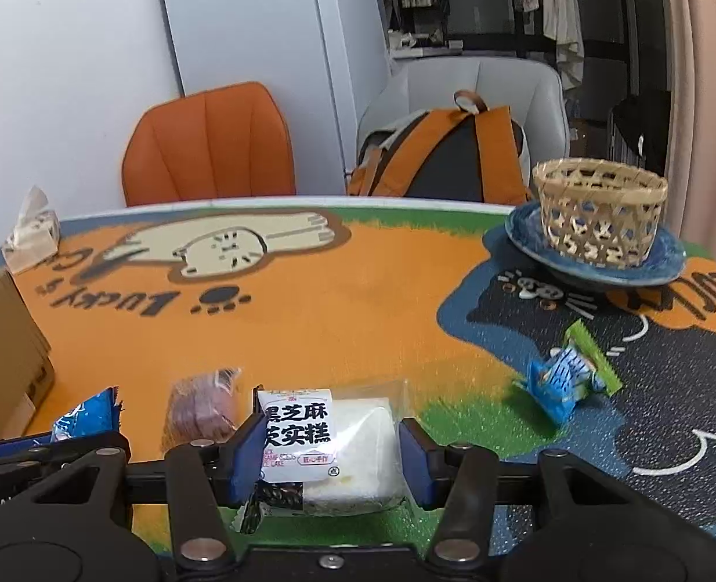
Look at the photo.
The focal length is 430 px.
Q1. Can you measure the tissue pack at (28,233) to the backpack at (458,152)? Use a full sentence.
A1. The straight-line distance between the tissue pack at (28,233) and the backpack at (458,152) is 71.4 centimetres.

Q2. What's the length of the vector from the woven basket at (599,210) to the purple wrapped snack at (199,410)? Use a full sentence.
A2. The direct distance between the woven basket at (599,210) and the purple wrapped snack at (199,410) works out to 28.5 centimetres.

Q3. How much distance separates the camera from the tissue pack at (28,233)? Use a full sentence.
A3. The tissue pack at (28,233) is at a depth of 50.9 centimetres.

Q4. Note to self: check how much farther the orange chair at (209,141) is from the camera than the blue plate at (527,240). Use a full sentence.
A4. The distance from the camera to the orange chair at (209,141) exceeds that to the blue plate at (527,240) by 75.3 centimetres.

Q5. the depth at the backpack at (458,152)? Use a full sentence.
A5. The estimated depth of the backpack at (458,152) from the camera is 72.3 centimetres.

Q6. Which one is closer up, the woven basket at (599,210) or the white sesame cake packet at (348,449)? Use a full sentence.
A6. In the comparison between the woven basket at (599,210) and the white sesame cake packet at (348,449), the closer to the camera is the white sesame cake packet.

